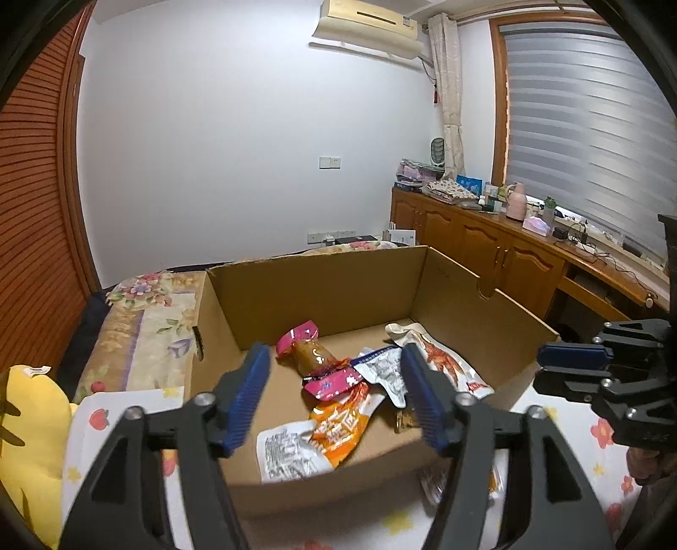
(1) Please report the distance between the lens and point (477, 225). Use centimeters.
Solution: roughly 140.0 cm
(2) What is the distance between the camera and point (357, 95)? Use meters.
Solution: roughly 1.657 m
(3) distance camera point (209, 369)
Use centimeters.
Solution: roughly 17.9 cm
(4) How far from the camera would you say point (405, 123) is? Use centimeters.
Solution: roughly 190.8 cm
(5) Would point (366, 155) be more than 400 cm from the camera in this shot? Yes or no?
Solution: no
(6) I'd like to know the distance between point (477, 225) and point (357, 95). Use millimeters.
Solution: roughly 1348 mm
